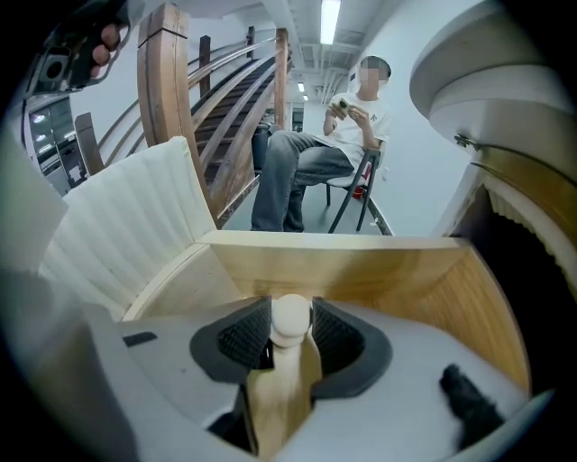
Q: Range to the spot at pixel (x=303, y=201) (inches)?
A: 54.8
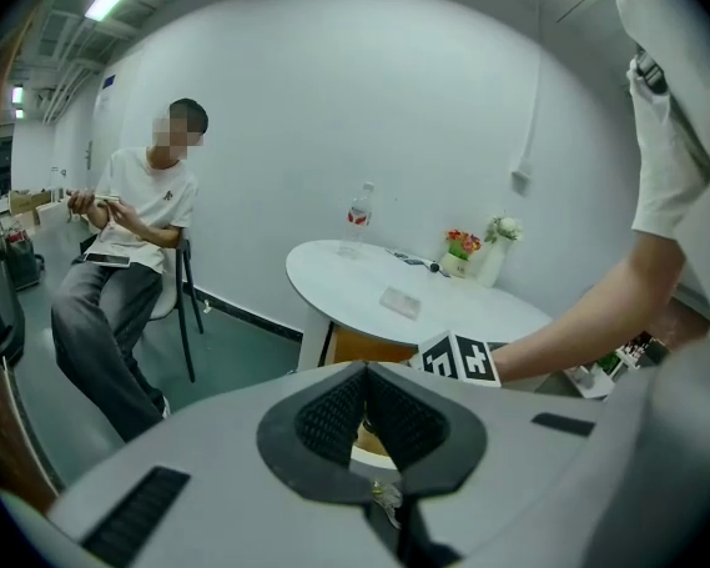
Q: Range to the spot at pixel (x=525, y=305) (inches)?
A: 28.8
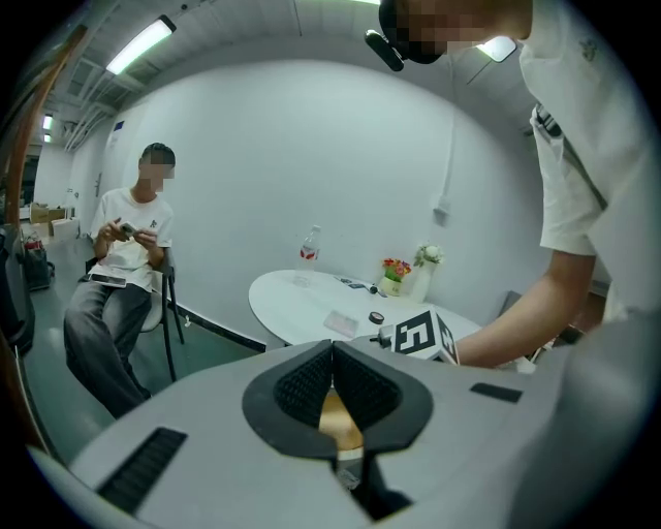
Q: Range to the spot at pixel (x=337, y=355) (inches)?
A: 3.8
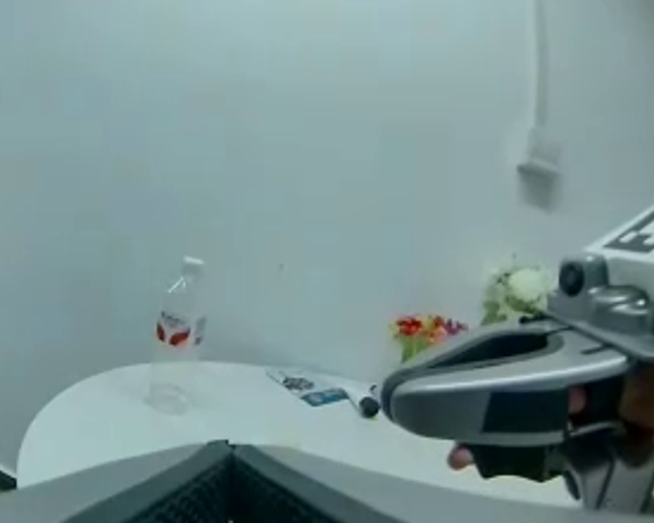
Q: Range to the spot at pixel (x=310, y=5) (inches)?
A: 30.0
